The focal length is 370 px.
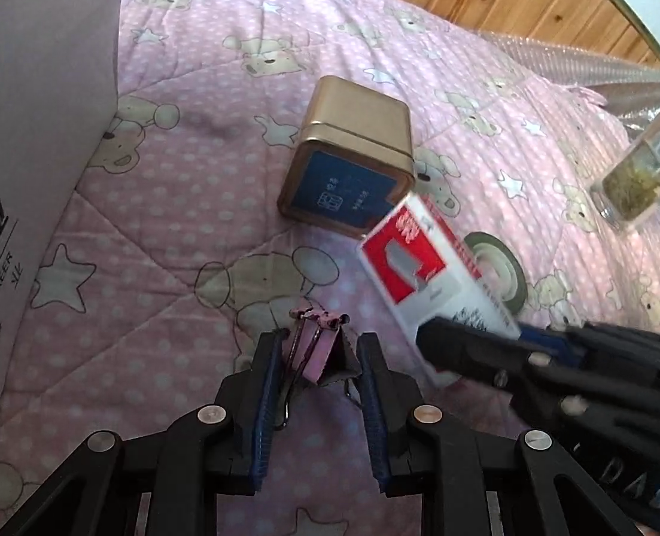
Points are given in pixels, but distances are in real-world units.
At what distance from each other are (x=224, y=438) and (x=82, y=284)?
81 mm

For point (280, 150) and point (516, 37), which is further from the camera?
point (516, 37)

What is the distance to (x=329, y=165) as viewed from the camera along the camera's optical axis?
13.4cm

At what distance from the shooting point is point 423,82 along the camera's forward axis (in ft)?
0.92

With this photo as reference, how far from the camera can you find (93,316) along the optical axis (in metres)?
0.11

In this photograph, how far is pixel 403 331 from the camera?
151 mm

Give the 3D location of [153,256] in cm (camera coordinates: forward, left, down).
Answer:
(12.8, 6.6, -0.4)

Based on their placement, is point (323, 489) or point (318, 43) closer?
point (323, 489)

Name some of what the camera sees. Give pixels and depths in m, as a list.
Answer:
- pink binder clip [316, 345]: 0.109 m

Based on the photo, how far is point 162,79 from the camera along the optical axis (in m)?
0.18

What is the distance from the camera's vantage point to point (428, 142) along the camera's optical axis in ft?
0.75

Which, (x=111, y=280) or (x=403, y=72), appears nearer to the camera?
(x=111, y=280)

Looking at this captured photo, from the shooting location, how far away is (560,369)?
0.09m

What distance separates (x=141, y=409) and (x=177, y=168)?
0.10m

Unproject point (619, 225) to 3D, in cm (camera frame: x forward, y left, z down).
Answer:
(29.4, -30.0, -3.9)

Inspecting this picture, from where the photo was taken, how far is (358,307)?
0.489 ft

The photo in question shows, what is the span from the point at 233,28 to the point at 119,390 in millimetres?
255

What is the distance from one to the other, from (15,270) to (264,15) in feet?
0.92
